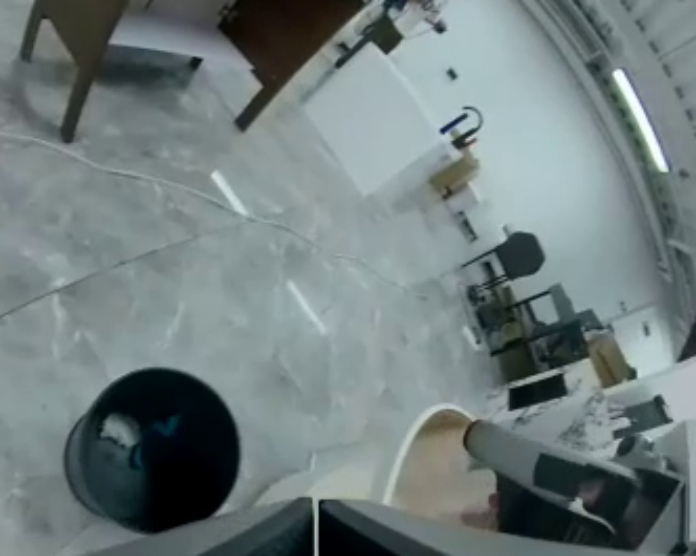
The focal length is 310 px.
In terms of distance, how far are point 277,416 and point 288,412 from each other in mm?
40

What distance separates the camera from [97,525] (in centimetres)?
31.6

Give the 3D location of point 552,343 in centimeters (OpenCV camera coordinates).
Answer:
(209.5, 57.8, 295.5)

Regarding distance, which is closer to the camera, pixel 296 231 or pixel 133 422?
pixel 133 422

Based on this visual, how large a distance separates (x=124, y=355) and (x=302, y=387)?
49.2cm

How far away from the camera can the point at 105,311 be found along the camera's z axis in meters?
0.527

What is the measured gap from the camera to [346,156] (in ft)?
6.160

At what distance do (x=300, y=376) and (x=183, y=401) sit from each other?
0.476m

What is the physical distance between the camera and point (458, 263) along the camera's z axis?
3189mm

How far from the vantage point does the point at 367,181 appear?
6.152 feet

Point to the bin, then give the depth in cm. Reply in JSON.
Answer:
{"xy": [154, 443], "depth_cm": 43.9}

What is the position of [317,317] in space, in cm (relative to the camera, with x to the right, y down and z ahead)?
(-10.1, 13.2, 105.6)

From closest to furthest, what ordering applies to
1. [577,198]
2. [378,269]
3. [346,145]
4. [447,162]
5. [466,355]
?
1. [378,269]
2. [346,145]
3. [466,355]
4. [447,162]
5. [577,198]

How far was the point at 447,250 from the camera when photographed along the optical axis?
3.072 metres

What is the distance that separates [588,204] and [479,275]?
1850 mm

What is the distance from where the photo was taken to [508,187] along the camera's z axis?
4182 millimetres

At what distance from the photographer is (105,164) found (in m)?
0.678

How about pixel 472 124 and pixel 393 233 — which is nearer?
pixel 393 233
